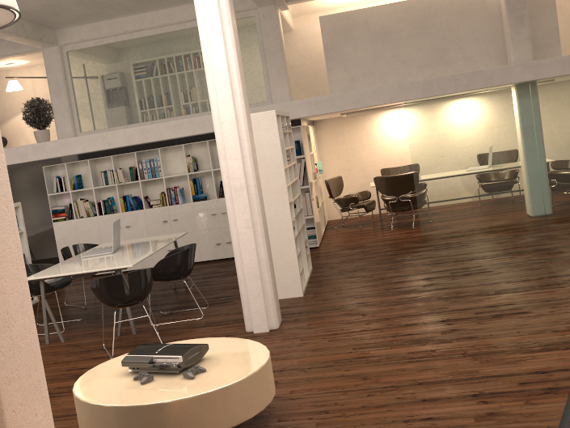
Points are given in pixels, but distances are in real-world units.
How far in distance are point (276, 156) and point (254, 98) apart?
5083 mm

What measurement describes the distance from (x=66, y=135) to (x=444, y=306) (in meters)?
9.76

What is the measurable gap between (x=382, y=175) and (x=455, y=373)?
11.7m

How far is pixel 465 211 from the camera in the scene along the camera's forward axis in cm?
1416

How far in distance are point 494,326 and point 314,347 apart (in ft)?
6.24

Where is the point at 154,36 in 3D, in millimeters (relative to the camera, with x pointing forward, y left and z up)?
(15047, 2763, 3776)

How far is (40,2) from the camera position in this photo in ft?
40.7

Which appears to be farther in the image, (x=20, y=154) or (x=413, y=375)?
(x=20, y=154)

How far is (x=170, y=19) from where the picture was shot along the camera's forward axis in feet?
48.6

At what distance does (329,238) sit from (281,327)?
7009 mm

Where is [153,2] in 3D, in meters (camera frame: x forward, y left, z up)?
(14.01, 2.60, 4.17)

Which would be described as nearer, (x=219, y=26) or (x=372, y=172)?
(x=219, y=26)

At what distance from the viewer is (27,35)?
13642 millimetres

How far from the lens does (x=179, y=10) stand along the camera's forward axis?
1475cm

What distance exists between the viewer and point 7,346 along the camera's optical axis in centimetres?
246

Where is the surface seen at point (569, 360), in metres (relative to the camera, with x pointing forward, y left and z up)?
(6.40, -2.46, -1.27)

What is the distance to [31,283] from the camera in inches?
401

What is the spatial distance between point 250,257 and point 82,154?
802 centimetres

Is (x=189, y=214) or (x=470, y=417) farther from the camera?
(x=189, y=214)

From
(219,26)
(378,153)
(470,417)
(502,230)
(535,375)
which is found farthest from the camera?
(378,153)

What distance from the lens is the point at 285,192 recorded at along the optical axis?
10.2m

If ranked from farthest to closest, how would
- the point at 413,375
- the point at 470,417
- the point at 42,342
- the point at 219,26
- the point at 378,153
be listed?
the point at 378,153 > the point at 42,342 > the point at 219,26 > the point at 413,375 > the point at 470,417

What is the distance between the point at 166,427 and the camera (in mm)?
5073
